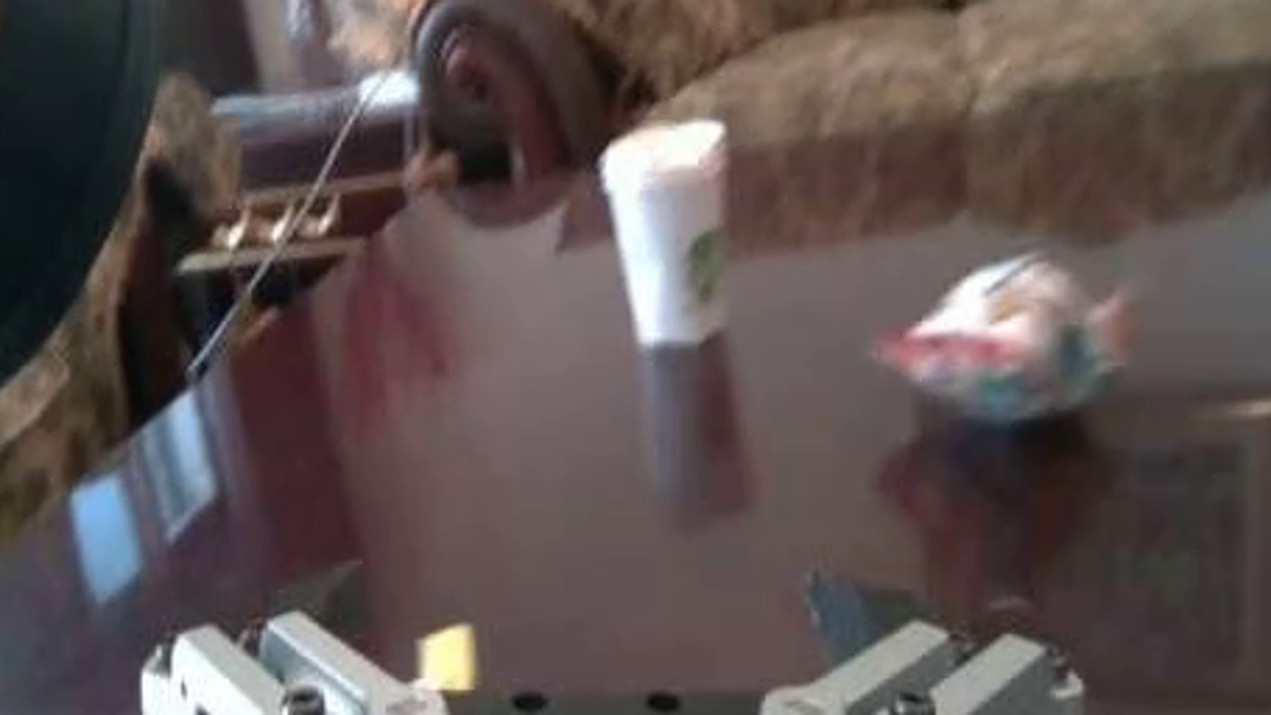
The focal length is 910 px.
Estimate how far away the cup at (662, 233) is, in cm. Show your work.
Actual size ~ 6.5 cm
Opposite edges: (615, 233), (722, 233)
Size in the image = 722 - 615 = 107 px
Distance = focal length * actual size / size in the image = 910 * 6.5 / 107 = 55.3 cm
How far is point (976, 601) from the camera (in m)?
0.33
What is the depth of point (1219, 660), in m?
0.29
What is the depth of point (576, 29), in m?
1.50
